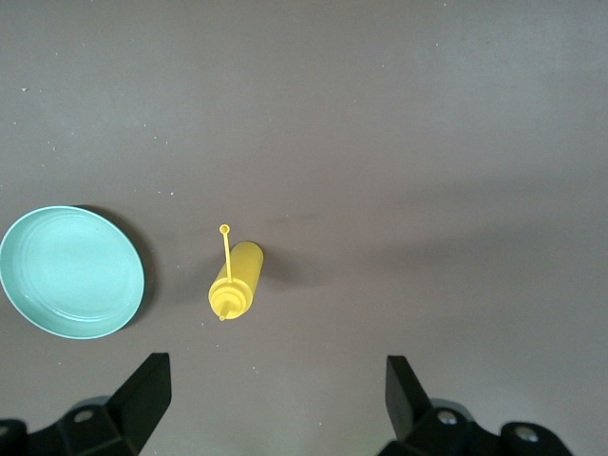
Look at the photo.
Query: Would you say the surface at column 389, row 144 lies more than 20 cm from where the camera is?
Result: Yes
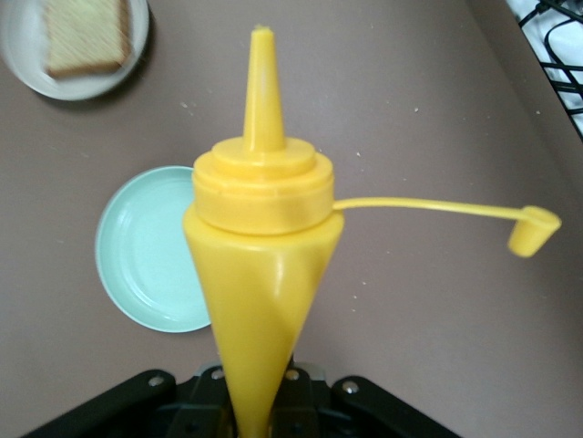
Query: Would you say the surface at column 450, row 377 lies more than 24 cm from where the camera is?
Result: Yes
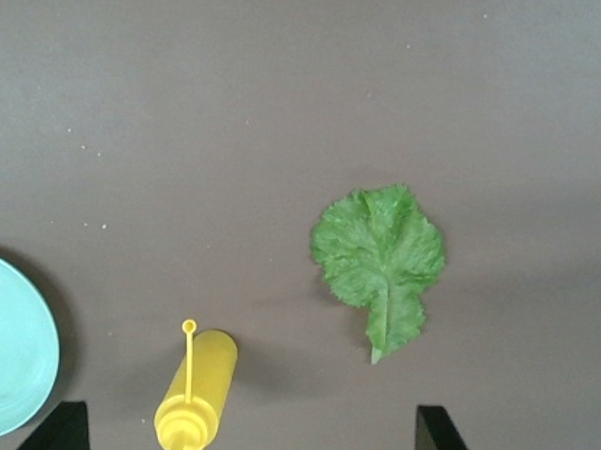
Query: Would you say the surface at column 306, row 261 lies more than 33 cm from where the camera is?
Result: Yes
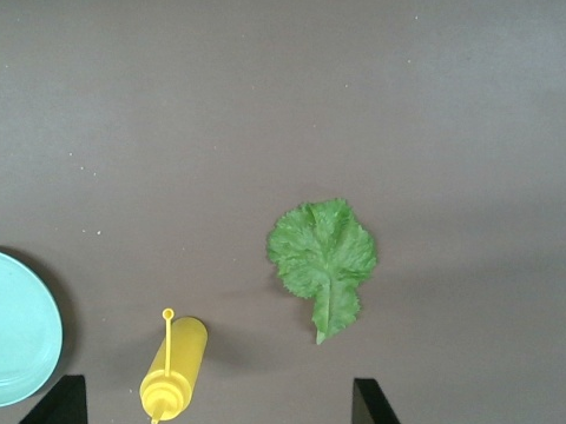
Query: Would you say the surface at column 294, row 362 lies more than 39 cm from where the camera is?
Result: Yes
